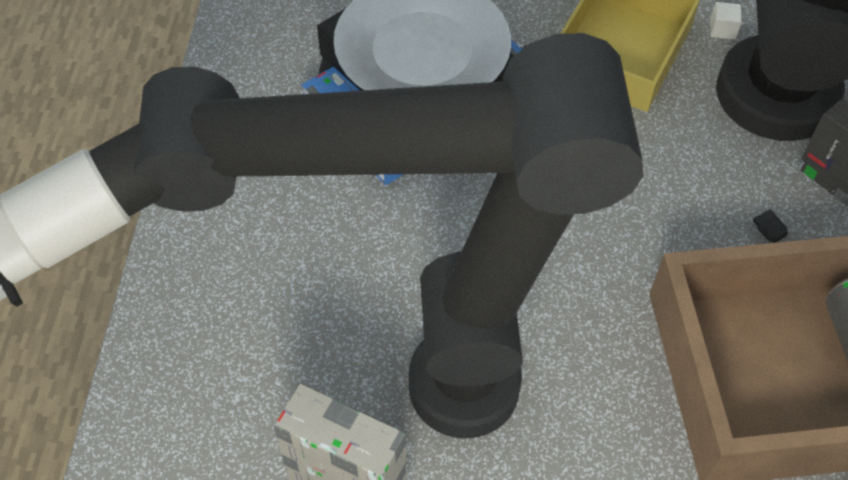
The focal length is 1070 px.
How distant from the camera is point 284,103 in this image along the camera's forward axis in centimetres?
77.3

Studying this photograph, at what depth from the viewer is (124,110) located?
2.184m

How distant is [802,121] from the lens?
113.5cm

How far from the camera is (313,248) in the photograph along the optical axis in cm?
108.2

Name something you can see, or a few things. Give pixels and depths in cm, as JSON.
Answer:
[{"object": "plug", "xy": [771, 226], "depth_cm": 108.5}]

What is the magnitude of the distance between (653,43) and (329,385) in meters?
0.562

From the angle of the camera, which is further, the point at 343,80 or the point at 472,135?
the point at 343,80

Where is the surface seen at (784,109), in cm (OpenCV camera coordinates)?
(38.6, -14.0, 114.2)

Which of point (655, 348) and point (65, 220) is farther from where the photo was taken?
point (655, 348)

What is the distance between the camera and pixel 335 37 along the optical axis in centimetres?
111.3

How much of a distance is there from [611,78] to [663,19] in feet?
2.107

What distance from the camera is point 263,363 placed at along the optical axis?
101.0 cm

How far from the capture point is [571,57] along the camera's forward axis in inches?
25.97

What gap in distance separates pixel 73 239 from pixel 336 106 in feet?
0.779

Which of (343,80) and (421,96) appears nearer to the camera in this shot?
(421,96)

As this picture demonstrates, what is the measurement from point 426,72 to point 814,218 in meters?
0.431

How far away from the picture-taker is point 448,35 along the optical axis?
44.68 inches

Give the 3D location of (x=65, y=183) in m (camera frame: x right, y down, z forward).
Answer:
(-0.271, -0.043, 0.805)
